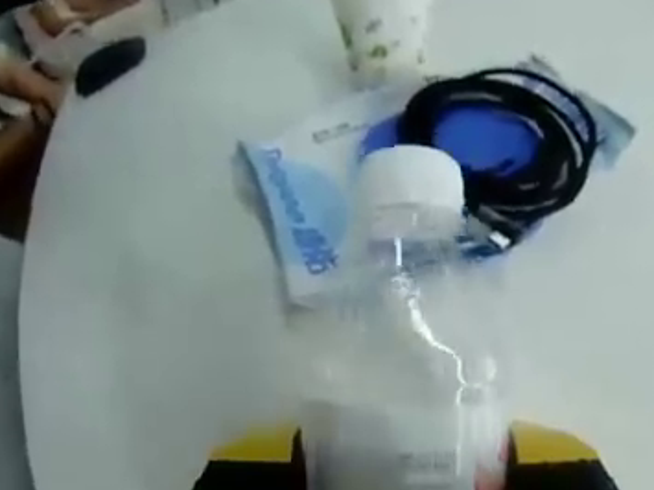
Prompt: What's the range from the camera to pixel (522, 118)?
A. 9.2 centimeters
B. 19.8 centimeters
C. 6.2 centimeters
D. 13.4 centimeters
Response: B

Prompt: How far does pixel (397, 459) lie from the point of view of this shot?
A. 30.3 centimeters
B. 7.1 centimeters
C. 14.6 centimeters
D. 3.4 centimeters
Response: B

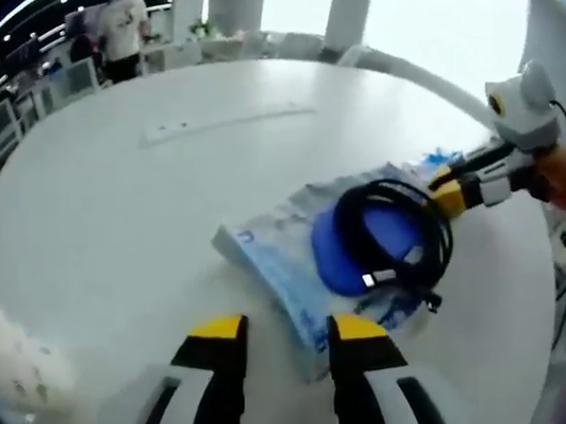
Prompt: What's the range from the camera to pixel (174, 60)?
A. 97.2 centimeters
B. 202.1 centimeters
C. 874.5 centimeters
D. 420.5 centimeters
Response: B

Prompt: How far does pixel (440, 115) lie from the point of view of this shot?
A. 14.0 centimeters
B. 65.0 centimeters
C. 30.2 centimeters
Response: B

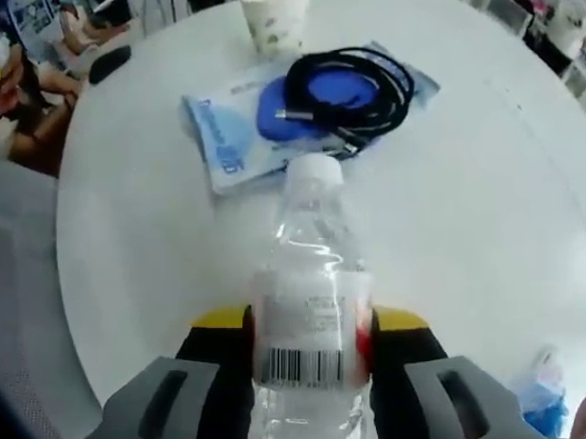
Prompt: What's the range from the camera to pixel (336, 8)?
A. 41.5 centimeters
B. 27.7 centimeters
C. 18.4 centimeters
D. 12.3 centimeters
Response: B

Prompt: How far does pixel (152, 137) lie from the point of view of this shot?
A. 11.7 centimeters
B. 18.8 centimeters
Response: B

